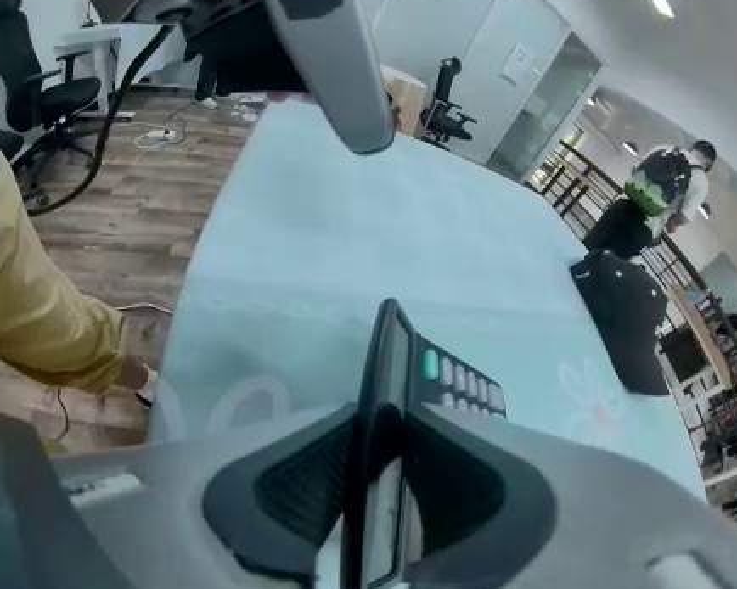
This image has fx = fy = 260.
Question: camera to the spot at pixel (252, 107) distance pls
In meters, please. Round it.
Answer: The camera is 2.10 meters from the spot at pixel (252, 107).

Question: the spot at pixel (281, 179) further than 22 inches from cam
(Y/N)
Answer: N.

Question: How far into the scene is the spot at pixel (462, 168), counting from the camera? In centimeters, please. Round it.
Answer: The depth is 50 centimeters.

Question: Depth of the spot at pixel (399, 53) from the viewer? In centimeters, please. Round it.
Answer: About 202 centimeters from the camera.

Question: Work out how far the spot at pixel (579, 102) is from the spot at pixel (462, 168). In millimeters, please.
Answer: Looks like 4195 millimeters.

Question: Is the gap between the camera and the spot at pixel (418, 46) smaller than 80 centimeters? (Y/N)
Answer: N.

